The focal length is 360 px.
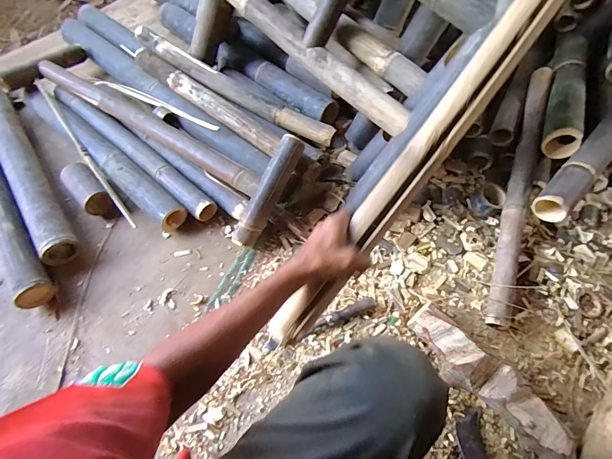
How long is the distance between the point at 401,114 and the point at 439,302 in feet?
1.325

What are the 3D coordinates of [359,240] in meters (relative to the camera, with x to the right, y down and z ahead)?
(0.076, 0.017, 0.521)

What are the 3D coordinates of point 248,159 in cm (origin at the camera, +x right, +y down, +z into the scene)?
(-14.5, -17.1, 88.3)

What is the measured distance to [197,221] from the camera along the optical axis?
848mm

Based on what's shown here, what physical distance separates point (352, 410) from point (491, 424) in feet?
1.688

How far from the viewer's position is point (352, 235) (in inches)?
20.50

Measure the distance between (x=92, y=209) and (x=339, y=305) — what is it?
633 mm

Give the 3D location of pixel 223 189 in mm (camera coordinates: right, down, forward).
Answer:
(-198, -95, 843)

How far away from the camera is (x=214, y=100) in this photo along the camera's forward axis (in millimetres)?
920

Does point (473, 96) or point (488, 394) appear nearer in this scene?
point (473, 96)

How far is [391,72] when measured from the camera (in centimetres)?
78.9

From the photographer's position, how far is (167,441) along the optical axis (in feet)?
2.054

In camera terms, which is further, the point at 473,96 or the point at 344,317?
the point at 344,317

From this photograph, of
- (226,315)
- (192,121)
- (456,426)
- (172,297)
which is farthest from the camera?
(192,121)

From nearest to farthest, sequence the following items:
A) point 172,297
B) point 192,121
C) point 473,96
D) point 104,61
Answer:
point 473,96, point 172,297, point 192,121, point 104,61

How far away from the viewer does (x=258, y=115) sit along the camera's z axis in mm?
906

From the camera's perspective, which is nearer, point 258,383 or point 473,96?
point 473,96

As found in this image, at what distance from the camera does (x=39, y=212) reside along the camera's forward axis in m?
0.786

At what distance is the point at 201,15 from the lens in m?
0.958

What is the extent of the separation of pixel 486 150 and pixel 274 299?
2.552 feet

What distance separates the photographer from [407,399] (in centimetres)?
29.2

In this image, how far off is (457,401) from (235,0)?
1006 mm

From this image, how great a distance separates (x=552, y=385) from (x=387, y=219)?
512 mm
